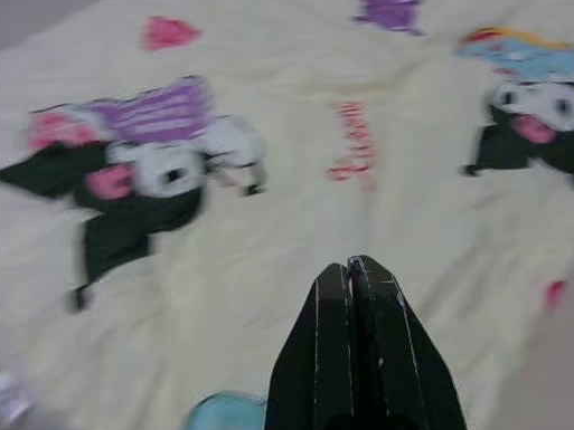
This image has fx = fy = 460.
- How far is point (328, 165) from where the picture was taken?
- 45.5 cm.
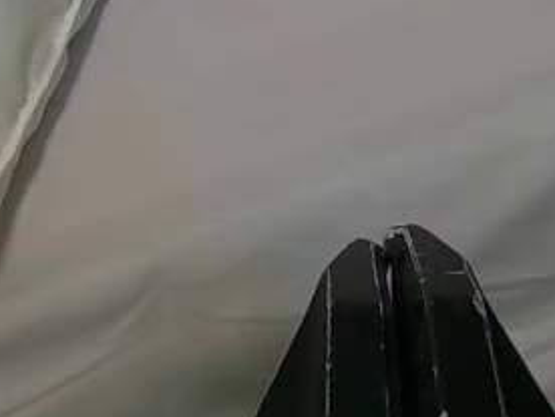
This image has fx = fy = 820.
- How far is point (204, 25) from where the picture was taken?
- 21.9 cm.
